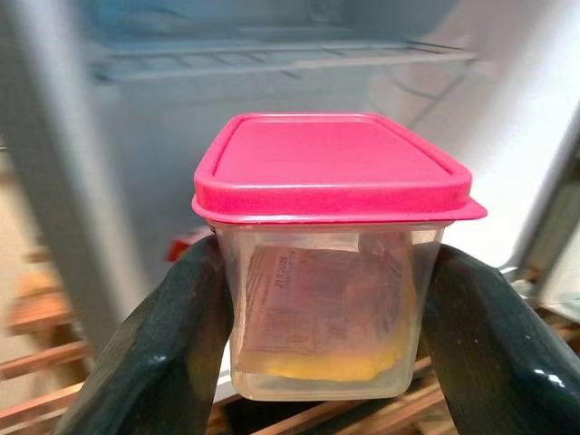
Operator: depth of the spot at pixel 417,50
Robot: 0.416m or so.
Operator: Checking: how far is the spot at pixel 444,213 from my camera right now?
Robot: 0.076m.
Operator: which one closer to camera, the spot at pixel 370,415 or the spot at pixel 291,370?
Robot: The spot at pixel 291,370 is the nearer one.
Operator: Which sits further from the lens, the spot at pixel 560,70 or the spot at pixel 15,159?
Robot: The more distant is the spot at pixel 560,70.
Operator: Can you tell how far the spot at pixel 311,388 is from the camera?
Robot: Roughly 0.109m from the viewpoint.
